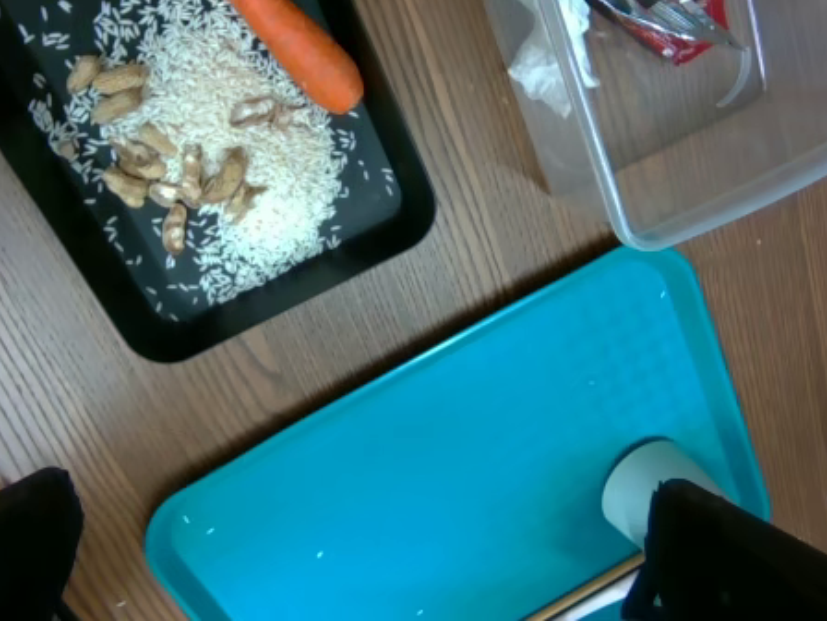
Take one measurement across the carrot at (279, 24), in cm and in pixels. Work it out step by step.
Actual size ≈ 2.3 cm
Edge pixels: (263, 40), (297, 9)
Size in the image = √((297 - 263)² + (40 - 9)²) = 46 px
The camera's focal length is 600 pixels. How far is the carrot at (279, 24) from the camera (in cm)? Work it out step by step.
Depth = focal length · actual size / size in the image = 600 · 2.3 / 46 = 30.0 cm
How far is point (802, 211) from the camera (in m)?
0.417
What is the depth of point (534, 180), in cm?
37.6
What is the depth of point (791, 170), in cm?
30.1
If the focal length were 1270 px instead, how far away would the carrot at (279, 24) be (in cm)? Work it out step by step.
Depth = focal length · actual size / size in the image = 1270 · 2.3 / 46 = 63.5 cm
